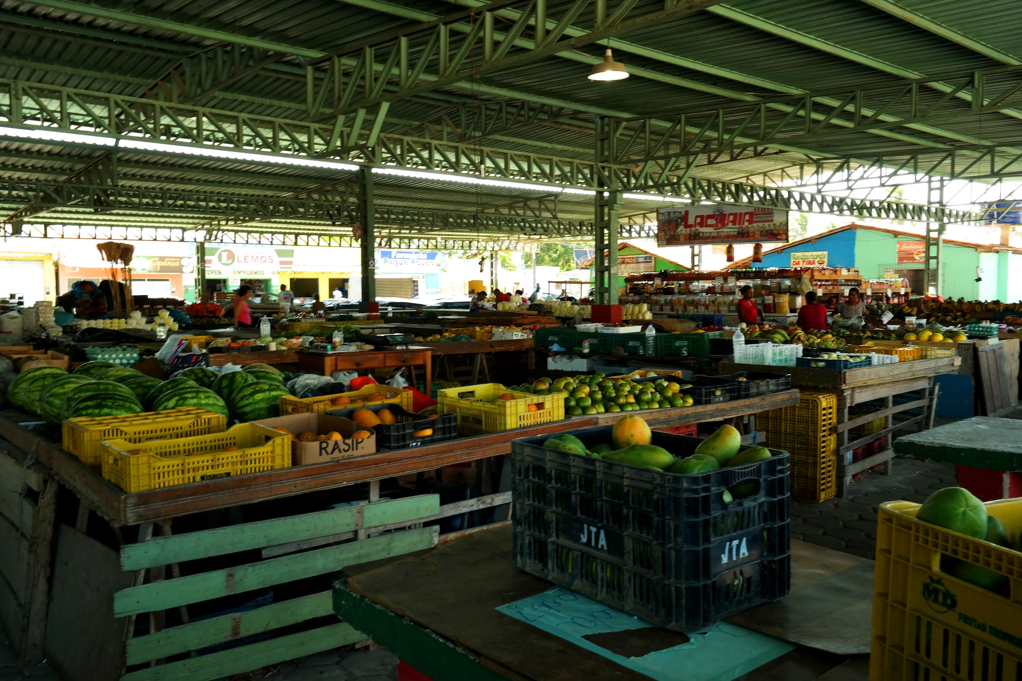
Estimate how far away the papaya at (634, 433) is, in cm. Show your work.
Endpoints: (612, 431), (651, 431)
Real size ≈ 11.9 cm
Size in the image = 651 - 612 = 39 px
Focal length ≈ 760 px
Distance from the camera = focal length · real size / size in the image = 760 · 11.9 / 39 = 231.9 cm
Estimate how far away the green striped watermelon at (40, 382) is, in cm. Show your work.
Endpoints: (51, 365), (18, 408)
Real size ≈ 33.8 cm
Size in the image = √((51 - 18)² + (408 - 365)²) = 54 px
Distance from the camera = focal length · real size / size in the image = 760 · 33.8 / 54 = 475.7 cm
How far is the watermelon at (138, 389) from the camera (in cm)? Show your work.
Endpoints: (116, 378), (144, 402)
Real size ≈ 22.5 cm
Size in the image = √((144 - 116)² + (402 - 378)²) = 37 px
Distance from the camera = focal length · real size / size in the image = 760 · 22.5 / 37 = 462.2 cm
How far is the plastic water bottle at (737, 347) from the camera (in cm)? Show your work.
Endpoints: (736, 328), (739, 362)
Real size ≈ 30.3 cm
Size in the image = √((739 - 736)² + (362 - 328)²) = 34 px
Distance from the camera = focal length · real size / size in the image = 760 · 30.3 / 34 = 677.3 cm
